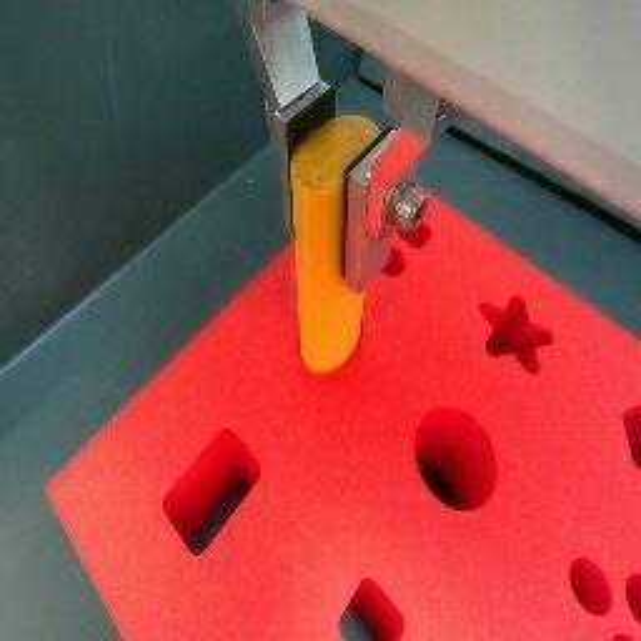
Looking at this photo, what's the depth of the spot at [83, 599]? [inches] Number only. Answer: 7.0
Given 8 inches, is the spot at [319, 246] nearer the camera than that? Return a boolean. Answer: True
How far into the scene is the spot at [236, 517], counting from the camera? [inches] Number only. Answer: 5.9
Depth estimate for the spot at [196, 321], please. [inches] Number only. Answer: 10.0
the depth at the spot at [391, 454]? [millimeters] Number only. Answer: 164
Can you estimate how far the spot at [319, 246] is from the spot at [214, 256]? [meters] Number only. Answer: 0.164
